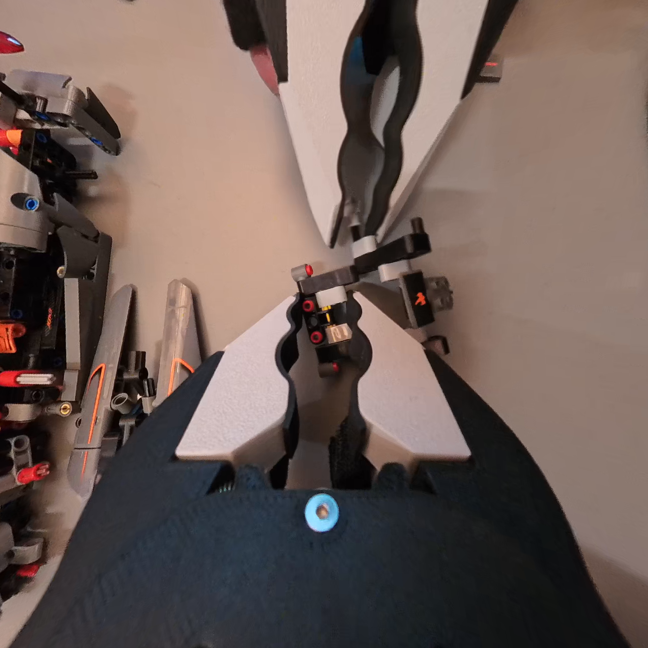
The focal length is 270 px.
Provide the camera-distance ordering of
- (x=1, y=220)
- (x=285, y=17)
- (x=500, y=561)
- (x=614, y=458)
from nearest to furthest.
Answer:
1. (x=500, y=561)
2. (x=285, y=17)
3. (x=1, y=220)
4. (x=614, y=458)

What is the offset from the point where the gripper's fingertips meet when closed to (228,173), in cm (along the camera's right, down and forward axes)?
(-5.8, -7.6, 1.4)

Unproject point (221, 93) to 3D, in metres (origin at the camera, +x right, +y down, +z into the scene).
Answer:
(-0.065, -0.146, 0.172)

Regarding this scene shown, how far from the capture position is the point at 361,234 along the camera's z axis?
6.08 inches

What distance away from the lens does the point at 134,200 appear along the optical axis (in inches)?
6.53

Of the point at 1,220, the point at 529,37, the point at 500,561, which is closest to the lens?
the point at 500,561

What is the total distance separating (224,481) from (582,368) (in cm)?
18.1

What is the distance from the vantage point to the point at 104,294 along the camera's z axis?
0.158 metres

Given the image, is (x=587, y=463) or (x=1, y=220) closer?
(x=1, y=220)

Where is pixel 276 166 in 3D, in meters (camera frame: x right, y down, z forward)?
(-0.029, -0.096, 0.165)

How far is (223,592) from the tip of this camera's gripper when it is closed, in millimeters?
125

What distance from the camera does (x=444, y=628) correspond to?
37mm

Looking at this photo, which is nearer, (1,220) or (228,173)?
(1,220)

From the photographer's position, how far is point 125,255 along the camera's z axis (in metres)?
0.162

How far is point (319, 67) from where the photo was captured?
90 mm

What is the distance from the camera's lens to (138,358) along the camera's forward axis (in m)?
0.138

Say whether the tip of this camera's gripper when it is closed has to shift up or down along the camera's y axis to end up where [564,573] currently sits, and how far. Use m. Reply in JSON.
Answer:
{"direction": "down", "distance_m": 0.057}

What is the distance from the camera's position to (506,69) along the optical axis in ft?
0.545

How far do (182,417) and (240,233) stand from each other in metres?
0.120

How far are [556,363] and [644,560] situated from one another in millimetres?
101

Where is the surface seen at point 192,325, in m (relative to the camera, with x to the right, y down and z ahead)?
(-0.072, 0.001, 0.148)

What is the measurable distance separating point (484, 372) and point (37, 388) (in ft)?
0.750

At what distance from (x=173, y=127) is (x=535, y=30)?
232 millimetres

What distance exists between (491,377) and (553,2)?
0.236 meters

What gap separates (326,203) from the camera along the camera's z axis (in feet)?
0.391

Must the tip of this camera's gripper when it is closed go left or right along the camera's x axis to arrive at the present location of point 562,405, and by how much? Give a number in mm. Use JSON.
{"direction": "right", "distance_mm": 125}
